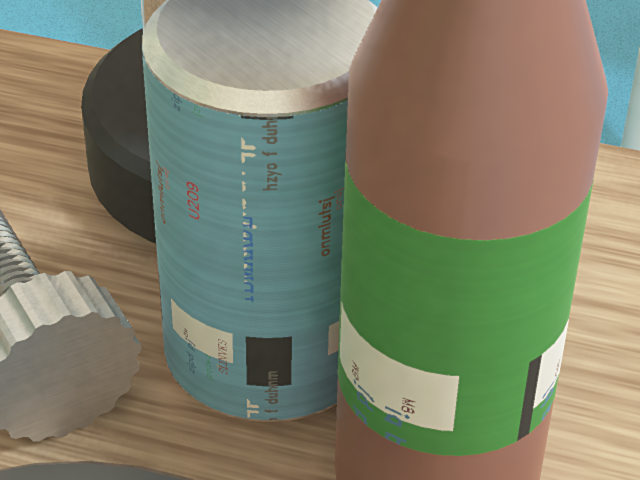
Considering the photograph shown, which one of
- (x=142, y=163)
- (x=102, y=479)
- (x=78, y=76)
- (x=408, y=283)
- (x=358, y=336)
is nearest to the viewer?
(x=408, y=283)

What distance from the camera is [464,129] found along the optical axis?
1.068ft

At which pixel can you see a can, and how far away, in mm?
[251, 196], 390 mm

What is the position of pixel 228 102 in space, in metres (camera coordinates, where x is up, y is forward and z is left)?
(0.034, 0.373, 0.023)

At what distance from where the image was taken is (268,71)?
379 mm

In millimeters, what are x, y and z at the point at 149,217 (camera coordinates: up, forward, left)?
(7, 500, 56)

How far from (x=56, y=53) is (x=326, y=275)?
225 mm

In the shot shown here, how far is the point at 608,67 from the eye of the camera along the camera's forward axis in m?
2.22

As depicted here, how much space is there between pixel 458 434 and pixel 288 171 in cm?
8.0

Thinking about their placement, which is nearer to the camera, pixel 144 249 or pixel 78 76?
pixel 144 249

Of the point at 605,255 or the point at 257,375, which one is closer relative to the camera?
the point at 257,375

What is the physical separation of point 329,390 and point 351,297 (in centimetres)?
7.3

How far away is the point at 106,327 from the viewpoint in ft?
1.41

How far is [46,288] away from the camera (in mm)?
426

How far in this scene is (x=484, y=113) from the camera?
32.4 centimetres

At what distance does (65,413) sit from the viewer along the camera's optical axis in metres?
0.44

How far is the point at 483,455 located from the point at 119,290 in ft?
0.50

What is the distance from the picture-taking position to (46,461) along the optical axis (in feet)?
1.45
